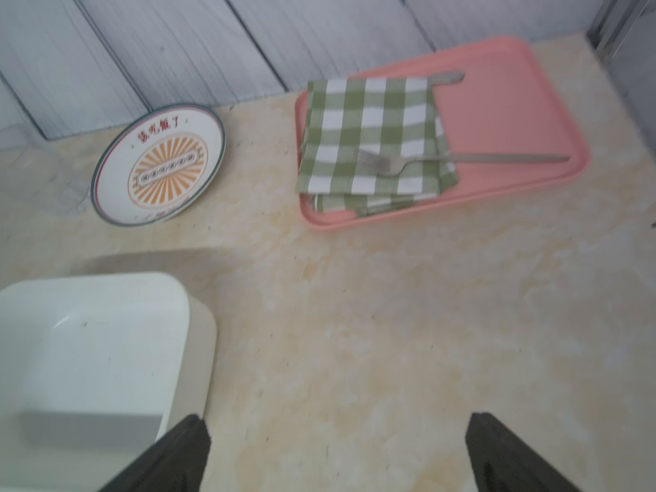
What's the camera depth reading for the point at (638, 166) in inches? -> It's 10.2 inches away.
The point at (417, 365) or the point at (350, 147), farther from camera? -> the point at (350, 147)
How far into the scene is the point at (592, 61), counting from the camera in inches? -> Roughly 12.5 inches from the viewpoint.
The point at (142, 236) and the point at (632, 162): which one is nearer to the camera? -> Going with the point at (632, 162).
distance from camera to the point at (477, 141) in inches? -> About 11.8 inches from the camera.
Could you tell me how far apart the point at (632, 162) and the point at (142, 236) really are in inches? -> ~21.8 inches
